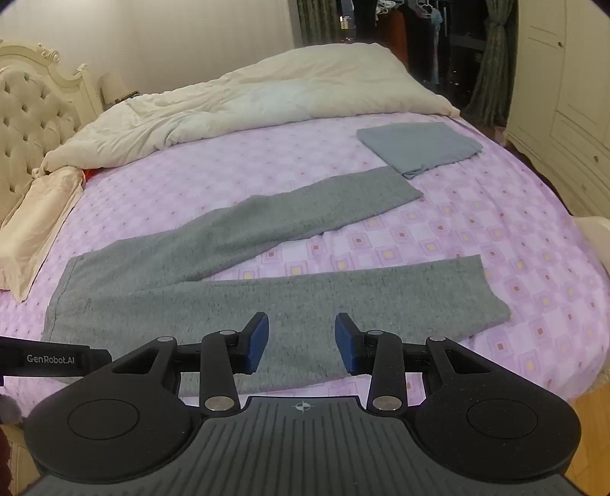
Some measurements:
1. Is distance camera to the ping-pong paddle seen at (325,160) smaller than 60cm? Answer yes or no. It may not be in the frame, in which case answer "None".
None
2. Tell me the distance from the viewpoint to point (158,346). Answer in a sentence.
The depth is 8.1cm.
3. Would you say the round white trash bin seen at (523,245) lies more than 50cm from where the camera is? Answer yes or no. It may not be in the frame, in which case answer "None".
None
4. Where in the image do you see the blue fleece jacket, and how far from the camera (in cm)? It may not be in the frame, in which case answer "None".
None
